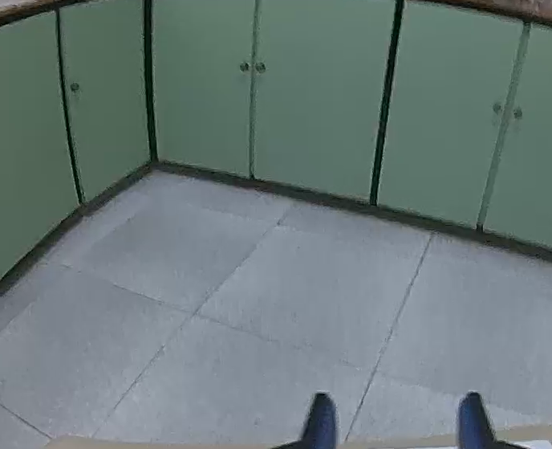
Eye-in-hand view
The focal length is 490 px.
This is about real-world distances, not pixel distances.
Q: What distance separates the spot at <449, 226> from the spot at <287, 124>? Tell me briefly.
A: Roughly 0.65 meters.
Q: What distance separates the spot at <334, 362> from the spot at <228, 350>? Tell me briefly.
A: Roughly 0.26 meters.
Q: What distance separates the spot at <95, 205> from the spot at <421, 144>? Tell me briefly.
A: Roughly 1.17 meters.
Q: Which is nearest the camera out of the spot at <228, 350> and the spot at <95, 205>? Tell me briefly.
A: Looks like the spot at <228, 350>.
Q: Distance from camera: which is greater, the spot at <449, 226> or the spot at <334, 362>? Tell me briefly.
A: The farther one is the spot at <449, 226>.
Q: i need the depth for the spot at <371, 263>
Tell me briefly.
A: 1.45 meters from the camera.
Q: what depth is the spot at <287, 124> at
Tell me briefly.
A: It's about 1.66 meters away.
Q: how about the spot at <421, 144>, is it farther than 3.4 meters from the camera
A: no
